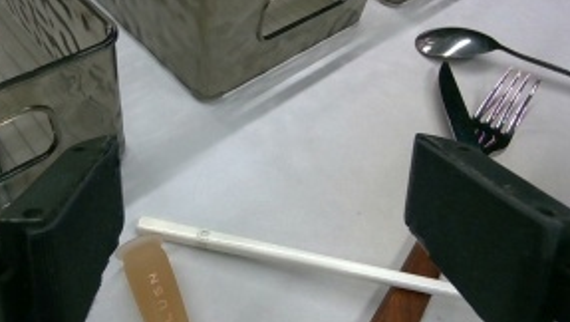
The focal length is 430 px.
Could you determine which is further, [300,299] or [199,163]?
[199,163]

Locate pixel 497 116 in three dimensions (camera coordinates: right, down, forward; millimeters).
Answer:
(130, -28, 283)

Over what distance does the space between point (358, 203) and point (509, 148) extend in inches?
4.31

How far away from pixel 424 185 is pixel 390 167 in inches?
5.73

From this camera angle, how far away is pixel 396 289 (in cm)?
19.3

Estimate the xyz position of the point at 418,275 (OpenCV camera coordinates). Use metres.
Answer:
(0.056, 0.049, 0.197)

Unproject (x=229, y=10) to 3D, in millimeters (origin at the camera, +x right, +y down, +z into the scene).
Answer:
(-26, -71, 198)

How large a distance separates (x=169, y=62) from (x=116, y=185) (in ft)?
0.555

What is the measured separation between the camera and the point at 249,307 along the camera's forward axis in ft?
0.603

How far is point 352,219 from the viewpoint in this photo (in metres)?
0.220

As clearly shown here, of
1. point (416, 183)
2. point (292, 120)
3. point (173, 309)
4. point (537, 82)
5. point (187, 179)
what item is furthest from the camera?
point (537, 82)

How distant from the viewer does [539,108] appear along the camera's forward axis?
29.9 cm

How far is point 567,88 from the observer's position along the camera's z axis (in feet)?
1.045

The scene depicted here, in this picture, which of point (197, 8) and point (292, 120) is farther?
point (292, 120)

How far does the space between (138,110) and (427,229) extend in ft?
0.588

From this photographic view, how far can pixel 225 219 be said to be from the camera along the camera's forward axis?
20.5cm

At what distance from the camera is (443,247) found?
0.096 metres

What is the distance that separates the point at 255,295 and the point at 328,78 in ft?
0.486

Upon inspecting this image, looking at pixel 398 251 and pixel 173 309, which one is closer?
pixel 173 309

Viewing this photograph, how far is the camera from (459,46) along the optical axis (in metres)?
0.314

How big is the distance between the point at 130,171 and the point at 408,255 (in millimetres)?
140

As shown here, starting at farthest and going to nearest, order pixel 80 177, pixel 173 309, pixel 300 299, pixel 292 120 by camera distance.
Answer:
pixel 292 120
pixel 300 299
pixel 173 309
pixel 80 177

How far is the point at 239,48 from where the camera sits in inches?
8.91
